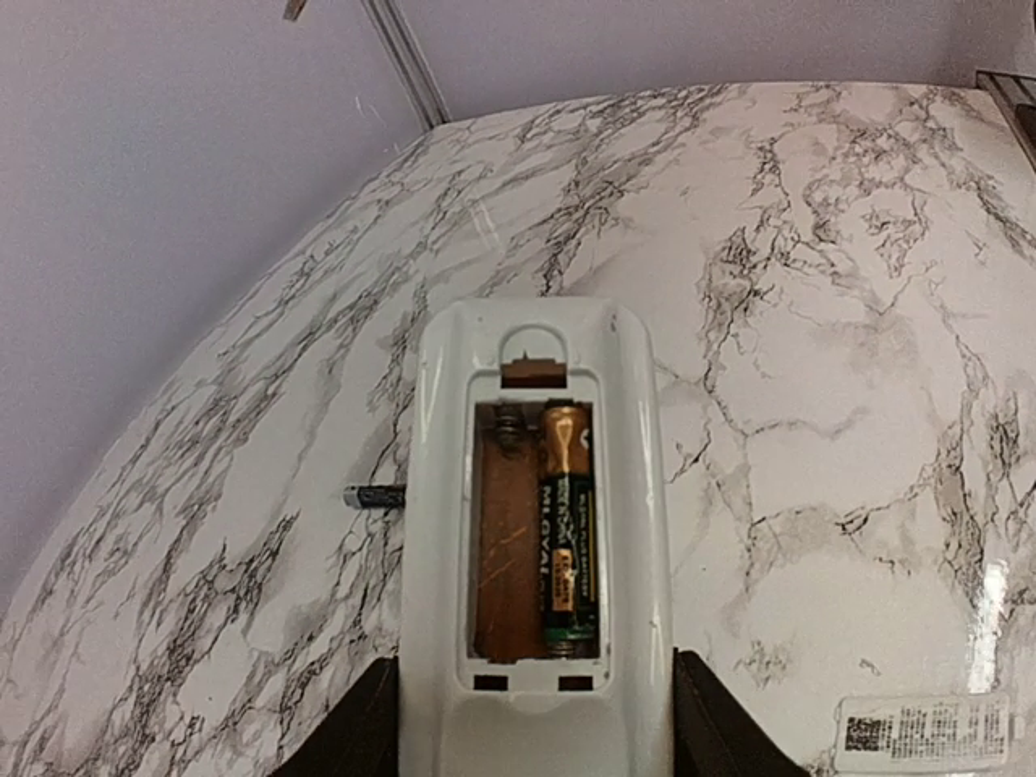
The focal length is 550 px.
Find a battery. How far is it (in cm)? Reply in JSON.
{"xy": [567, 546], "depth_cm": 9.0}
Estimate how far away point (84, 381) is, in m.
0.42
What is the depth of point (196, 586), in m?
0.26
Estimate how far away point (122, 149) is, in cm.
41.2
